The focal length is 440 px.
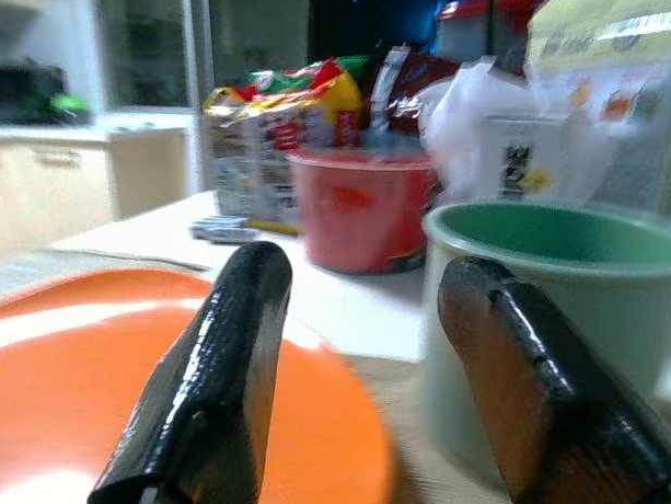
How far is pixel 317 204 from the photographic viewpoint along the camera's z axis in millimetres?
319

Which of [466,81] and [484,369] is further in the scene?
[466,81]

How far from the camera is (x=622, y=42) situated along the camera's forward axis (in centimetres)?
27.4

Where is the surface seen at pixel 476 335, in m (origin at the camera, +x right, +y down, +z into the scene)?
(0.028, 0.017, 0.088)

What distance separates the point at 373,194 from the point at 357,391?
16.0 cm

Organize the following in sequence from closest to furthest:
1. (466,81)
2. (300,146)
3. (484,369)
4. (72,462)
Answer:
(484,369) → (72,462) → (466,81) → (300,146)

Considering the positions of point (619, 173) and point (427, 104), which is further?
point (427, 104)

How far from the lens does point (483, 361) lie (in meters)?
0.085

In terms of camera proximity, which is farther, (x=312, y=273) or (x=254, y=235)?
(x=254, y=235)

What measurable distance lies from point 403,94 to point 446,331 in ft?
1.081

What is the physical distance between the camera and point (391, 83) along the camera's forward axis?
0.404 m

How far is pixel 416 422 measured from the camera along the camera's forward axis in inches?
6.76

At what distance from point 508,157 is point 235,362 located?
234 mm

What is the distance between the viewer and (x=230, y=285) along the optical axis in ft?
0.248

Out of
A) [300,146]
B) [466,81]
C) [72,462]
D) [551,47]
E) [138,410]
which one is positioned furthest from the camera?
[300,146]

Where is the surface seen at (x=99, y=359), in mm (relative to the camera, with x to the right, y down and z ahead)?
(-108, 49, 201)

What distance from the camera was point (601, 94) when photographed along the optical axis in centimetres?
28.8

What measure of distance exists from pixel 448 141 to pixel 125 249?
27.5 centimetres

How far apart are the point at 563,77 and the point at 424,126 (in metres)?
0.106

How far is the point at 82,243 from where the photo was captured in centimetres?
37.8

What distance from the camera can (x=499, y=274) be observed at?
0.289ft

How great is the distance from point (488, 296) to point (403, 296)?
214mm

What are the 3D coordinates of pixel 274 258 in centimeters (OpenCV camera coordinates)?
(-1.3, 0.1, 9.2)
